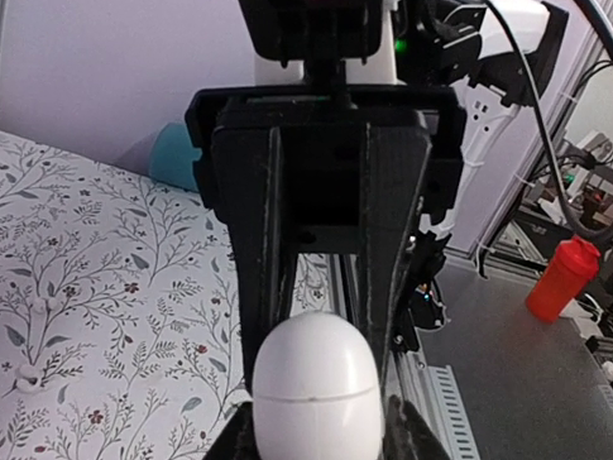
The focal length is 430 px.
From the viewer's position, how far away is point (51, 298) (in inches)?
16.16

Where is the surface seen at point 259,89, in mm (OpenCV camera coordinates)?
(-17, -51, 151)

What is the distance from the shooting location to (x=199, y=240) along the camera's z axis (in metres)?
0.60

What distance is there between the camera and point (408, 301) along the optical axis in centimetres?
61.6

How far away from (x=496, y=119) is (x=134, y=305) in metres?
0.46

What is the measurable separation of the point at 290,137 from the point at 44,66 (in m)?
0.72

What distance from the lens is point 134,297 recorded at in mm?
473

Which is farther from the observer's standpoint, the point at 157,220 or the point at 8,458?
the point at 157,220

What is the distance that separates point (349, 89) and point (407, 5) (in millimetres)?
100

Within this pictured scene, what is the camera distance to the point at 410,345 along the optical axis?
0.56 meters

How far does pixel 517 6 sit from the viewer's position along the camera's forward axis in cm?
32.0

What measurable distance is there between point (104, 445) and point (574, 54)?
88.1cm

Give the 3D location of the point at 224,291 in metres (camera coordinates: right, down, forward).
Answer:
(-0.104, 0.078, 0.537)

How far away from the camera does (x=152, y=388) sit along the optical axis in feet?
1.26

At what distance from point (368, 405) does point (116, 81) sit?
0.72m

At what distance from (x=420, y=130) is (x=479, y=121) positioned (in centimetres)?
38.0

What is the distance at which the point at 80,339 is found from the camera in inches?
15.57

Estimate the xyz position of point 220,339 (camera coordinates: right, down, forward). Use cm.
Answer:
(-9.7, 12.4, 47.1)

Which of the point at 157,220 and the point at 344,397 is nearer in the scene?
the point at 344,397

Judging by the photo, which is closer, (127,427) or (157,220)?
(127,427)

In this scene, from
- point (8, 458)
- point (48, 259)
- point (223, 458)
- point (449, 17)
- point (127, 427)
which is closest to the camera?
point (223, 458)

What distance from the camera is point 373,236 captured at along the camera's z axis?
0.383 ft

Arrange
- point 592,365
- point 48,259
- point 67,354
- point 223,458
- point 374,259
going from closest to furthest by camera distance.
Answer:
point 223,458, point 374,259, point 67,354, point 48,259, point 592,365
